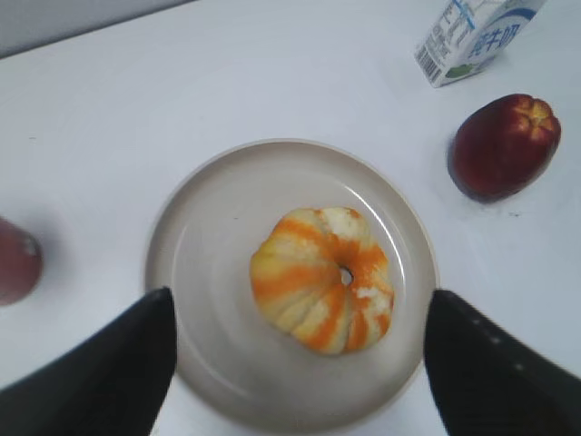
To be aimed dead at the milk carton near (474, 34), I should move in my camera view up.
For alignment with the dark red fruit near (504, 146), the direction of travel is right.
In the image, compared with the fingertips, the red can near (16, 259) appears higher.
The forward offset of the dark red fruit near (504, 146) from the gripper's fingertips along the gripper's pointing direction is 24 cm.
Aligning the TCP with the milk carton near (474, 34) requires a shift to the right.
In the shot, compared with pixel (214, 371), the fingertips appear higher.
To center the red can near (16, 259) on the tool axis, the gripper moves 20 cm to the left and 7 cm down.
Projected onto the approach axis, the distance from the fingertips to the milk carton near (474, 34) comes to 31 cm.
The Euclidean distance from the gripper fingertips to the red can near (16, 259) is 28 cm.
